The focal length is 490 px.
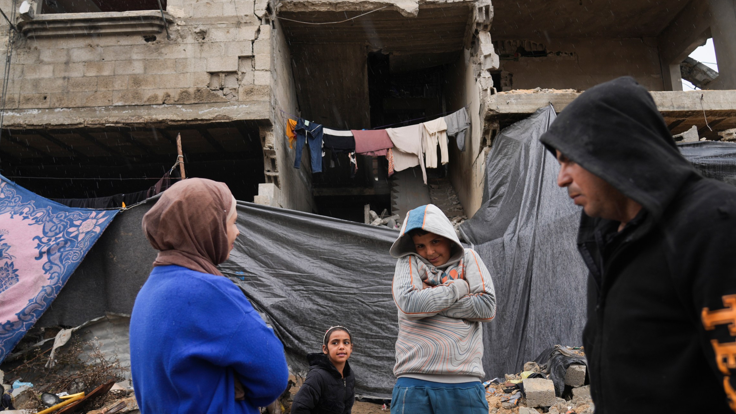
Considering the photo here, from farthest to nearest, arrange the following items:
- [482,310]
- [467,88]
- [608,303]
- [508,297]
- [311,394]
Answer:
[467,88], [508,297], [311,394], [482,310], [608,303]

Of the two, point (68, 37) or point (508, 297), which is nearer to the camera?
point (508, 297)

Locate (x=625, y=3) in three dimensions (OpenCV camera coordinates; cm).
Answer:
(576, -456, 1077)

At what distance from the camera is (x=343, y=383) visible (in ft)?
11.0

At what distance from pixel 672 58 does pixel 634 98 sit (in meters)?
12.8

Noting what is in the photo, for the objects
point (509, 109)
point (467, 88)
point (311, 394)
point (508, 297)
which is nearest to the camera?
point (311, 394)

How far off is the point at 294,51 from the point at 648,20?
837cm

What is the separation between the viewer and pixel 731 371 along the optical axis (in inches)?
31.6

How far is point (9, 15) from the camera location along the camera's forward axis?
7926 millimetres

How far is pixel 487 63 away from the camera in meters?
8.35

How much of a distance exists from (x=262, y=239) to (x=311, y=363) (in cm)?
254

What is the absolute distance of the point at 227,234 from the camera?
5.86 feet

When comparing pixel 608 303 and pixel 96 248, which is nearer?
pixel 608 303

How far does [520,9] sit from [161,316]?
11366 millimetres

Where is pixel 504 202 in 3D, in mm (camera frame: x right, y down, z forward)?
(1786, -65, 6322)

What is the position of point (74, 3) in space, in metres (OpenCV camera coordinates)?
(-6.28, -4.35, 10.61)

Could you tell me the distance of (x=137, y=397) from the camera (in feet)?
5.62

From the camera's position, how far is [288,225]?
5.86m

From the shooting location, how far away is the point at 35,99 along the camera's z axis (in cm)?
770

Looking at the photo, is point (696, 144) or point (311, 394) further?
point (696, 144)

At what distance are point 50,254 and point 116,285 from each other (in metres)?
0.78

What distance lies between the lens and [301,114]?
10884 millimetres

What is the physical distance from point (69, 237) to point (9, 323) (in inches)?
41.1
